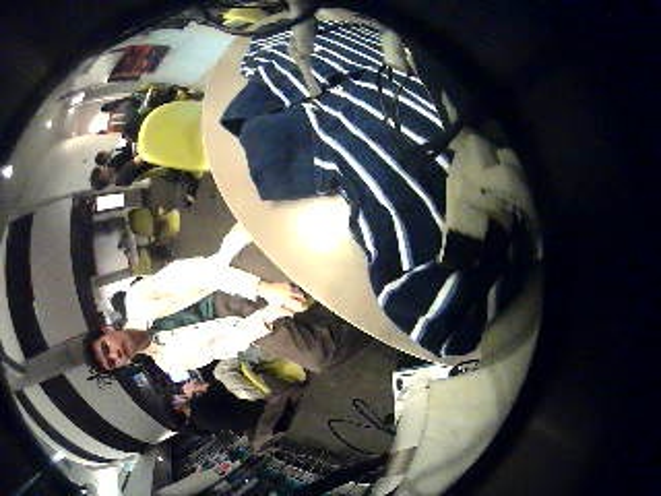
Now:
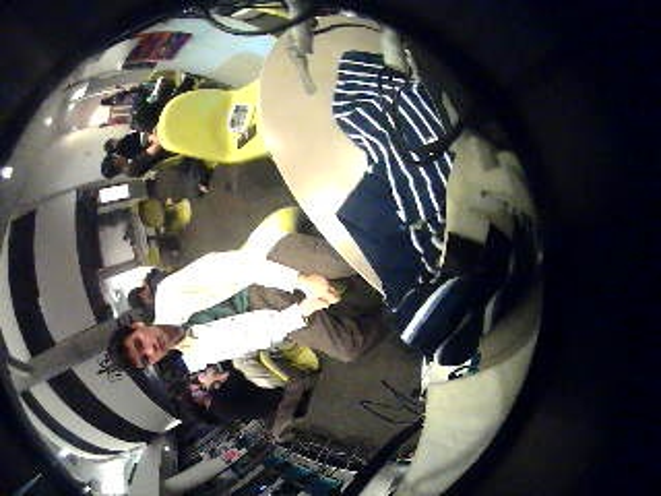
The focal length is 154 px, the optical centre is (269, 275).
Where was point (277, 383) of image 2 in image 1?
[258, 395]
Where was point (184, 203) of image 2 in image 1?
[174, 213]
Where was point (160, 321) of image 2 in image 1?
[128, 326]
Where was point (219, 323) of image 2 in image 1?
[186, 329]
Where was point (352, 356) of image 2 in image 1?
[322, 366]
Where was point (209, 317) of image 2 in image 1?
[176, 323]
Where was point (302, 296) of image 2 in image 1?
[265, 304]
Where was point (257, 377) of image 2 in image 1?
[238, 388]
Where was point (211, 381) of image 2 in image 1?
[193, 391]
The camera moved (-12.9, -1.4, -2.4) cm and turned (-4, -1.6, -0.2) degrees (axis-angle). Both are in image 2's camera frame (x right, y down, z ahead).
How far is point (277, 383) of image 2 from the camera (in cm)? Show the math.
Match in image 1: (258, 395)
Lens distortion: too large to triangulate
Depth ≈ 104.5 cm
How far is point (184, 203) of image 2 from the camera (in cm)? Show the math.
Match in image 1: (174, 213)
Lens distortion: too large to triangulate
Depth ≈ 225.7 cm
